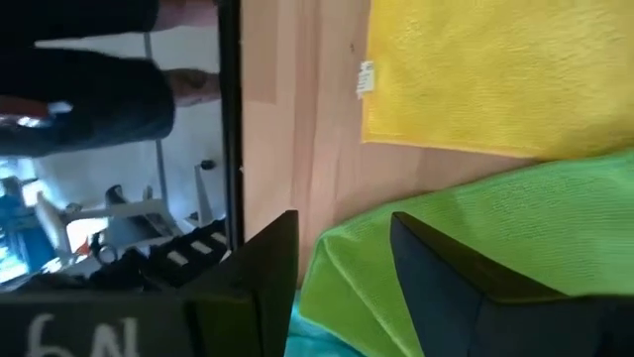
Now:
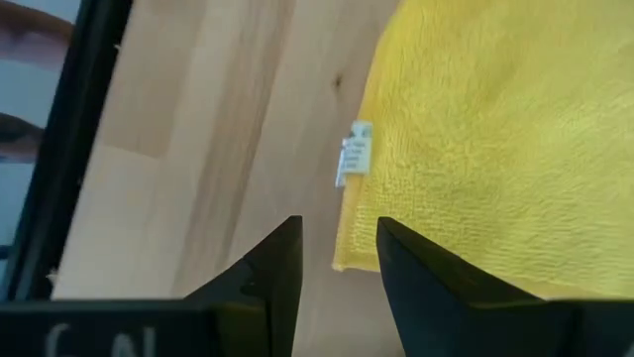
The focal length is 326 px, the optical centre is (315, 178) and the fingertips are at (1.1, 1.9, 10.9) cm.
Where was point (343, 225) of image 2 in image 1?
[364, 121]
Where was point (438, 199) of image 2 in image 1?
[413, 101]
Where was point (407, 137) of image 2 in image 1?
[393, 66]
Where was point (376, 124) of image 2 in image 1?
[375, 61]
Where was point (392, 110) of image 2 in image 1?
[384, 51]
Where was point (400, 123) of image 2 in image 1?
[389, 58]
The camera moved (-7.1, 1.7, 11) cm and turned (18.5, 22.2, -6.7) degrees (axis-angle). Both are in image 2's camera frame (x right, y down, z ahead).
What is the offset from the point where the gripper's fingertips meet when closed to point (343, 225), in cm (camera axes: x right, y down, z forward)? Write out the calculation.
Same point in image 1: (364, 121)
Lens distortion: small
With the camera's turn undone = (364, 121) rotated by (-18.5, -22.2, 6.7) degrees = (235, 227)
Parallax in x = 235 - 343 = -108 px
Pixels from centre = 235 - 315 = -80 px
Depth = (focal length × move right - pixels from centre × move ahead) / parallax = (326 × (-7.1) - (-80) × 11) / (-108) = (-2314.6 - (-880)) / (-108) = -1434.6 / (-108) = 13.3 cm
Right of the camera = (x - centre x) × depth / focal length = (343 - 315) × 13.3 / 326 = 1.1 cm
Down from the camera = (y - centre y) × depth / focal length = (225 - 178) × 13.3 / 326 = 1.9 cm
Offset = (right, down, depth) - fingertips = (1.1, 1.9, 13.3) - (1.1, 1.9, 10.9) = (0.0, 0.0, 2.4) cm
Is that point where the fingertips would close? no
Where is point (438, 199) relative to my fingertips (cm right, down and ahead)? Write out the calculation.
Same point in image 1: (413, 101)
Lens distortion: small
With the camera's turn undone = (413, 101) rotated by (-18.5, -22.2, 6.7) degrees = (284, 214)
Parallax in x = 284 - 438 = -154 px
Pixels from centre = 284 - 315 = -31 px
Depth = (focal length × move right - pixels from centre × move ahead) / parallax = (326 × (-7.1) - (-31) × 11) / (-154) = (-2314.6 - (-341)) / (-154) = -1973.6 / (-154) = 12.8 cm
Right of the camera = (x - centre x) × depth / focal length = (438 - 315) × 12.8 / 326 = 4.8 cm
Down from the camera = (y - centre y) × depth / focal length = (199 - 178) × 12.8 / 326 = 0.8 cm
Offset = (right, down, depth) - fingertips = (4.8, 0.8, 12.8) - (1.1, 1.9, 10.9) = (3.7, -1.1, 1.9) cm
Is that point where the fingertips would close? no
